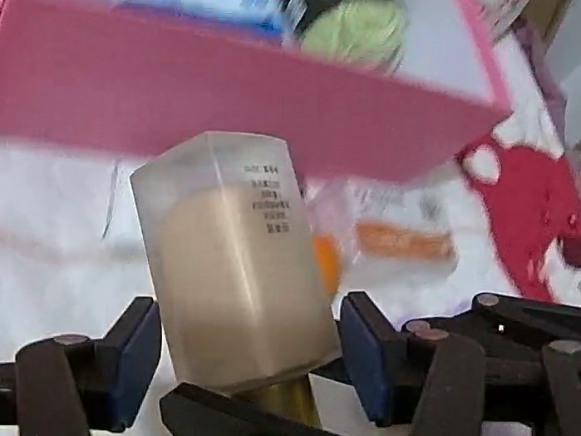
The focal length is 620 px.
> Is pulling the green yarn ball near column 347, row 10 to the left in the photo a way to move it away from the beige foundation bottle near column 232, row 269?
No
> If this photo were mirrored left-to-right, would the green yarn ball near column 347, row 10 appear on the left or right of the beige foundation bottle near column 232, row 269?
Left
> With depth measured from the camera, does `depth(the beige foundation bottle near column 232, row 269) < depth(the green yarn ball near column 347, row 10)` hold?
Yes
